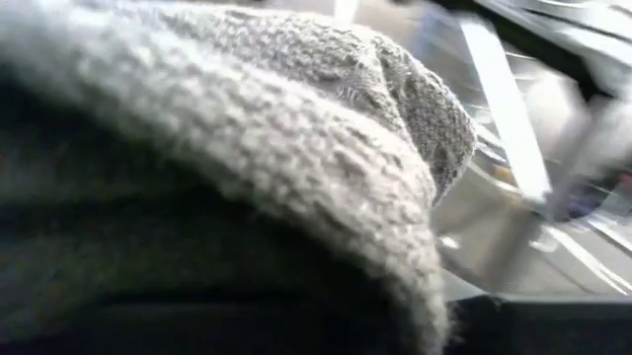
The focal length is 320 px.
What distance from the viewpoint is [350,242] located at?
58 mm

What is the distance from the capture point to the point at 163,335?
3.6cm

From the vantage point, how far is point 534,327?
0.035m

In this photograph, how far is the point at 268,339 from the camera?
36mm

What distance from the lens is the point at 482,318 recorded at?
37 millimetres

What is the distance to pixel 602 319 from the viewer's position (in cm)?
3.4

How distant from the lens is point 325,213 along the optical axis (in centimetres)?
5.9

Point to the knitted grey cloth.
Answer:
[247, 128]

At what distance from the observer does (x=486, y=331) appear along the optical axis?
0.120 ft
